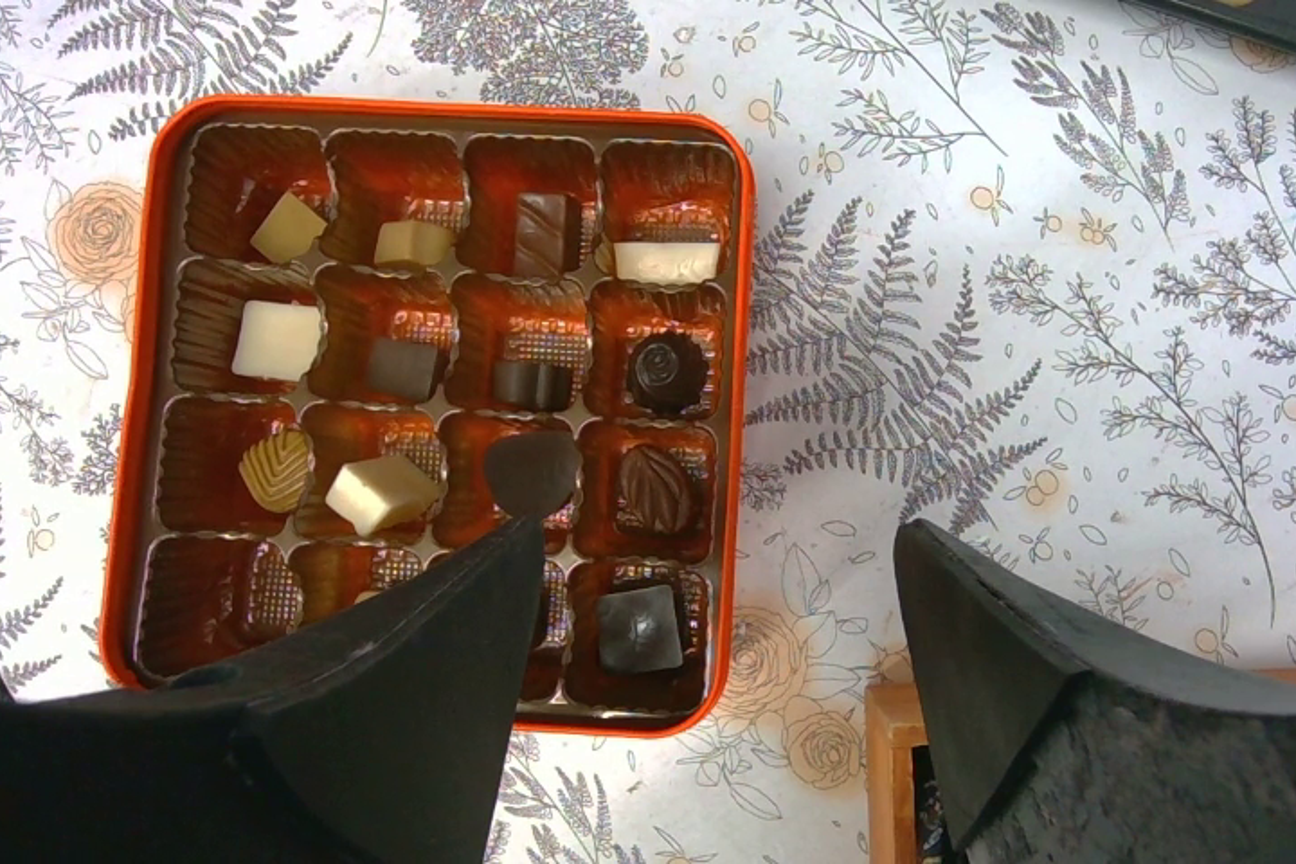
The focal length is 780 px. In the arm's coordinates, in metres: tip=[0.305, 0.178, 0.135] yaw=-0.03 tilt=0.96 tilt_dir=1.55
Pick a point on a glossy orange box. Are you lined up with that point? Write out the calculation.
Glossy orange box: pixel (229, 575)
Spot straight below the gripper: (727, 528)
Offset right in the picture ≈ -0.168 m
Offset up in the picture ≈ -0.016 m
Picture right, in the arm's axes = (cos(yaw), sin(yaw)) = (cos(-0.03), sin(-0.03)) = (1.000, -0.030)
Picture up, in the arm's axes = (-sin(yaw), cos(yaw)) = (0.030, 1.000)
Move = offset right × picture right + offset up × picture up = -0.168 × (1.000, -0.030) + (-0.016) × (0.030, 1.000) = (-0.168, -0.011) m
Goal = tip + move = (0.305, 0.178) + (-0.168, -0.011) = (0.137, 0.167) m
Distance to move = √((-0.168)² + (-0.011)²) = 0.168 m
Lined up (within 0.02 m)? 0.168 ≥ 0.02, so no
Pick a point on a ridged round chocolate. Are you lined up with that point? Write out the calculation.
Ridged round chocolate: pixel (654, 477)
Spot straight below the gripper: (727, 528)
Offset right in the picture ≈ -0.025 m
Offset up in the picture ≈ 0.016 m
Picture right, in the arm's axes = (cos(yaw), sin(yaw)) = (cos(-0.03), sin(-0.03)) = (1.000, -0.030)
Picture up, in the arm's axes = (-sin(yaw), cos(yaw)) = (0.030, 1.000)
Move = offset right × picture right + offset up × picture up = -0.025 × (1.000, -0.030) + 0.016 × (0.030, 1.000) = (-0.025, 0.017) m
Goal = tip + move = (0.305, 0.178) + (-0.025, 0.017) = (0.280, 0.195) m
Distance to move = √((-0.025)² + 0.017²) = 0.030 m
Lined up (within 0.02 m)? 0.030 ≥ 0.02, so no
